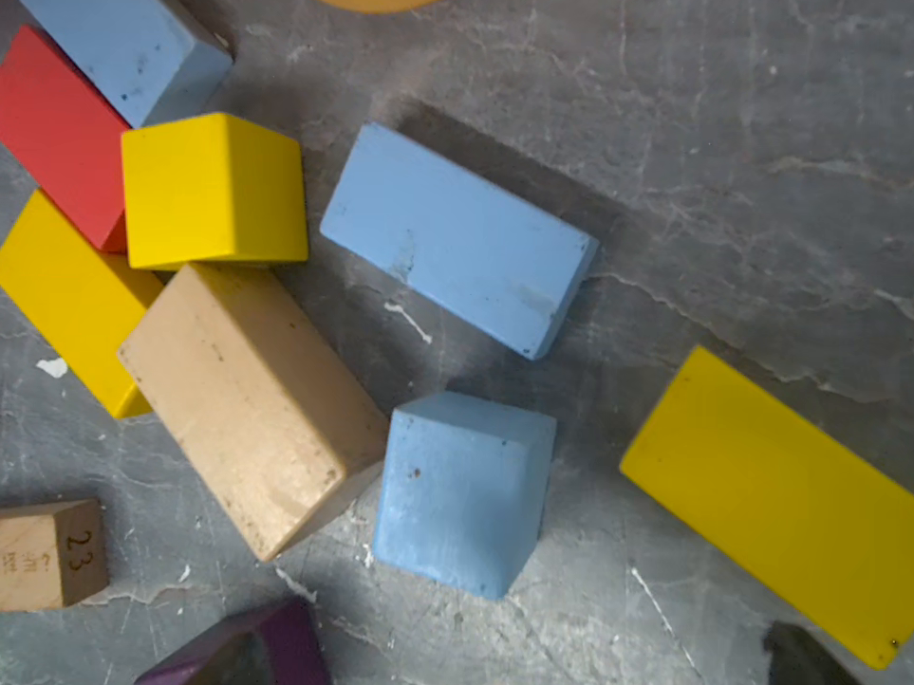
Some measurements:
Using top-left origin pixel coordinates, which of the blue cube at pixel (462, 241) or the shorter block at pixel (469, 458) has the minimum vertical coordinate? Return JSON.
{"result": "the blue cube"}

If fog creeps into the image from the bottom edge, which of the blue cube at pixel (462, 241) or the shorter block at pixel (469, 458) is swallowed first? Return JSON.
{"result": "the shorter block"}

